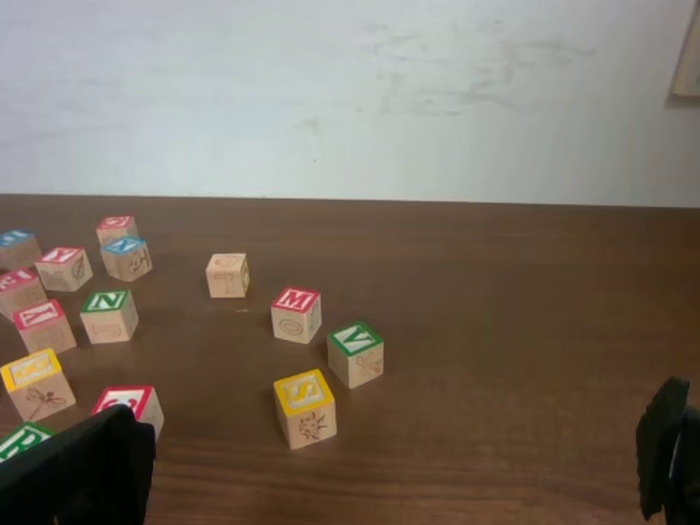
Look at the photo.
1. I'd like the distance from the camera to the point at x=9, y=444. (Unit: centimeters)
Around 26.4 cm.
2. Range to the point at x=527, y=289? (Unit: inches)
Roughly 17.3 in from the viewpoint.
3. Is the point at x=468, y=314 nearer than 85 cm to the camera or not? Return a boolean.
True
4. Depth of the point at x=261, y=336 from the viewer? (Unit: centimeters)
The point at x=261, y=336 sits about 38.7 cm away.
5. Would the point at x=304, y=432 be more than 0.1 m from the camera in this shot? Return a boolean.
True
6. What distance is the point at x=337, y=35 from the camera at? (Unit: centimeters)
About 52.7 cm from the camera.
